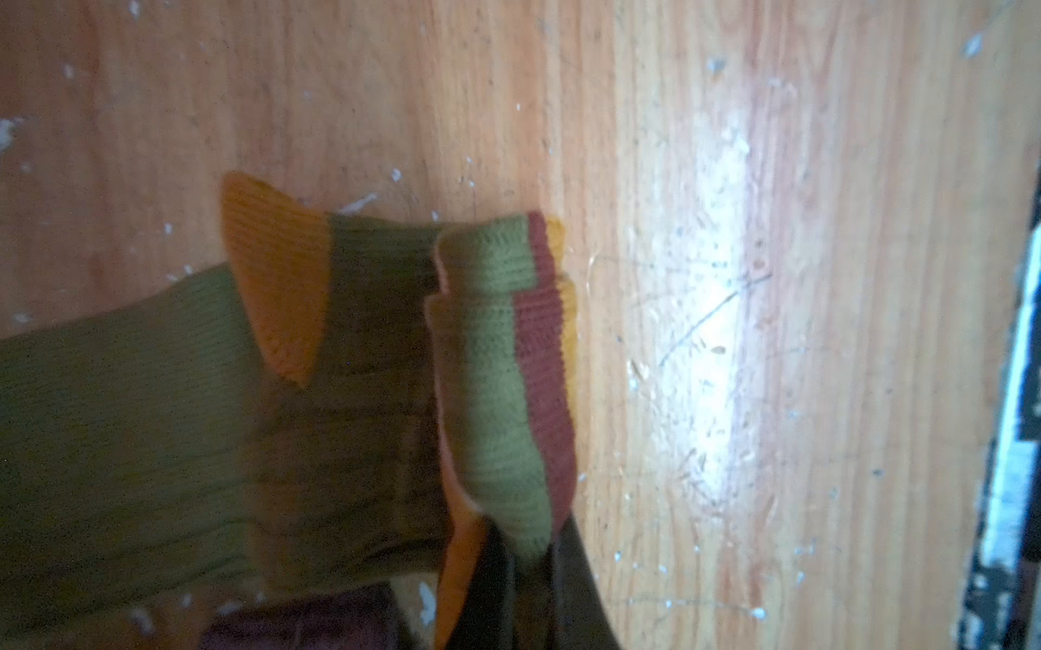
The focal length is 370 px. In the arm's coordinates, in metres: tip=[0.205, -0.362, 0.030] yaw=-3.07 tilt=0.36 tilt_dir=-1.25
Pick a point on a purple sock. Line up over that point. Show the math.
Purple sock: pixel (304, 624)
Where the gripper would land: (525, 524)
Gap right in the image: about -0.070 m
Gap up in the image: about -0.041 m
Image right, in the arm's axes = (cos(yaw), sin(yaw)) = (cos(-3.07), sin(-3.07)) = (-0.997, -0.072)
Image up, in the arm's axes = (-sin(yaw), cos(yaw)) = (0.072, -0.997)
Move = gap right * image right + gap up * image up = -0.070 * (-0.997, -0.072) + (-0.041) * (0.072, -0.997) = (0.067, 0.046) m
Target = tip + move = (0.205, -0.362) + (0.067, 0.046) = (0.272, -0.316) m
Distance to move = sqrt(0.067^2 + 0.046^2) = 0.081 m
Already lined up (within 0.02 m)? 0.081 >= 0.02, so no
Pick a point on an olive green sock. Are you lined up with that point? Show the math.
Olive green sock: pixel (141, 421)
Where the gripper would land: (525, 524)
Gap right in the image: about -0.122 m
Gap up in the image: about 0.017 m
Image right, in the arm's axes = (cos(yaw), sin(yaw)) = (cos(-3.07), sin(-3.07)) = (-0.997, -0.072)
Image up, in the arm's axes = (-sin(yaw), cos(yaw)) = (0.072, -0.997)
Move = gap right * image right + gap up * image up = -0.122 * (-0.997, -0.072) + 0.017 * (0.072, -0.997) = (0.123, -0.008) m
Target = tip + move = (0.205, -0.362) + (0.123, -0.008) = (0.328, -0.370) m
Distance to move = sqrt(0.123^2 + (-0.008)^2) = 0.123 m
Lined up (within 0.02 m)? 0.123 >= 0.02, so no
